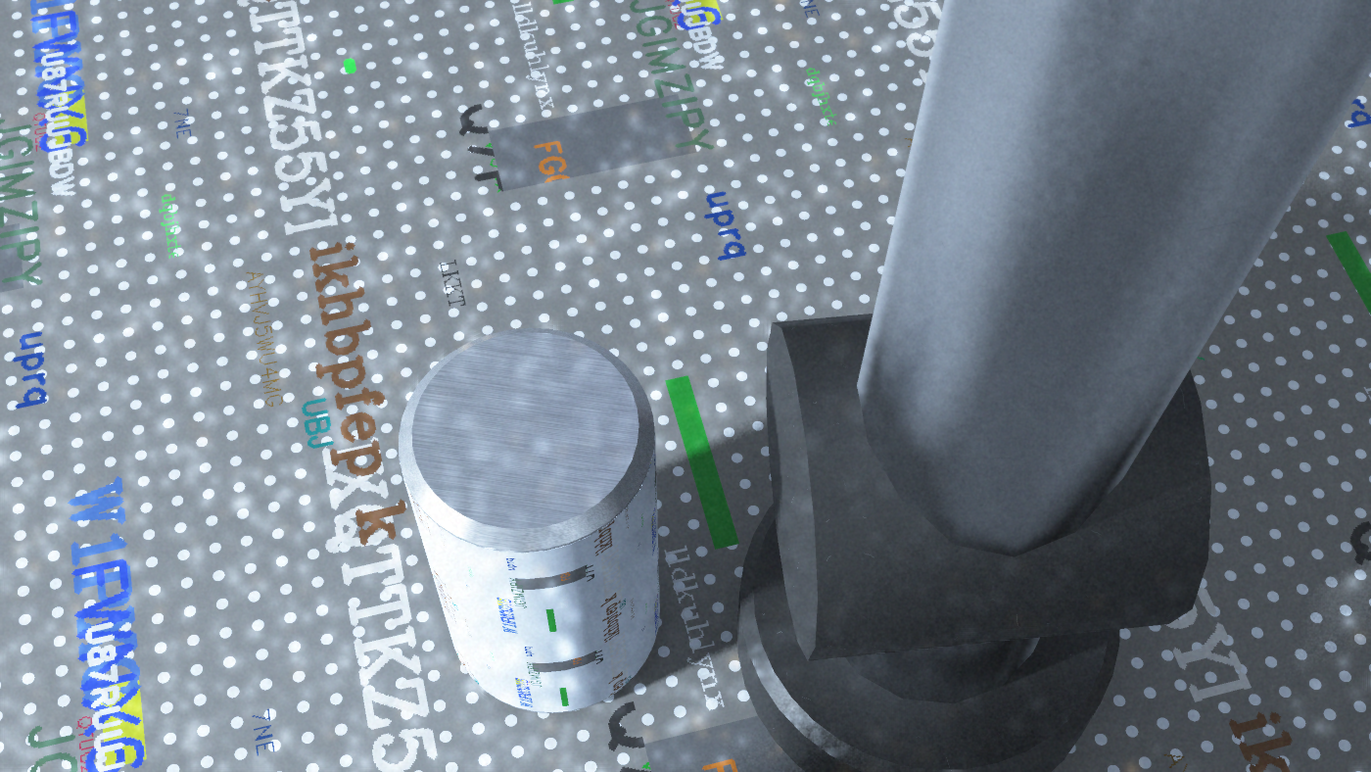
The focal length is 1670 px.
The camera depth at the can at x=538, y=513 is 16 inches.
The camera depth at the point at x=664, y=578 is 21 inches.
The camera depth at the point at x=650, y=581 is 19 inches.
